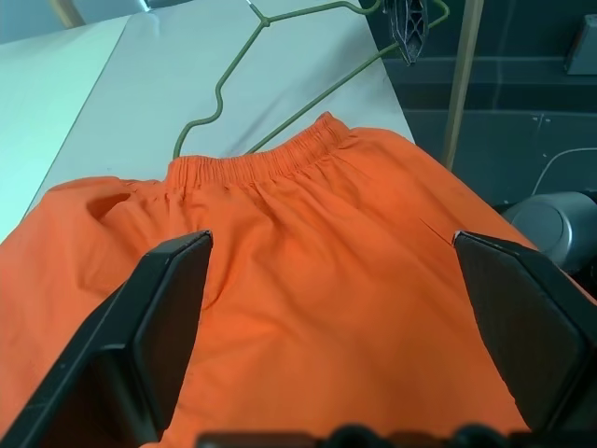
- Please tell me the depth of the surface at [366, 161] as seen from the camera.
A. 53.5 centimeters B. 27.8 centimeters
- B
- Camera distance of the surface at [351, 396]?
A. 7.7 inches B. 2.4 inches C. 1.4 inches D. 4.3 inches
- A
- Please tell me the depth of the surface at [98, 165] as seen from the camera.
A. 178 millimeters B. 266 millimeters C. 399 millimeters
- C
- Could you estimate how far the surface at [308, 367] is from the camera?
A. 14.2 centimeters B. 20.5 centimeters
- B
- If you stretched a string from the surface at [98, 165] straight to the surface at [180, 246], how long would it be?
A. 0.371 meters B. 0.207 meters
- A
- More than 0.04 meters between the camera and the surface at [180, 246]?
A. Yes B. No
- A
